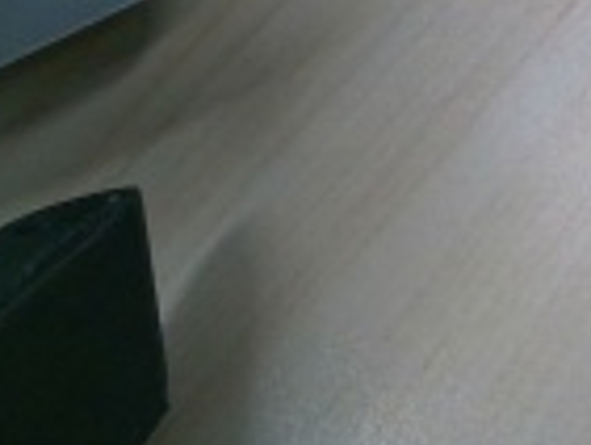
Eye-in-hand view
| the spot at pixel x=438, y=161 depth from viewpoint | 10.9 cm. |
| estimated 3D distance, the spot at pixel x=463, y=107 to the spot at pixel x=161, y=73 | 3.9 cm. |
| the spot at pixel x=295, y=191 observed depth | 11.2 cm. |
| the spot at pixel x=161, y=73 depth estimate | 12.2 cm. |
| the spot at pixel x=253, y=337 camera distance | 10.5 cm. |
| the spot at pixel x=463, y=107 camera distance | 11.1 cm. |
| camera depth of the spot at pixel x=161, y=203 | 11.4 cm. |
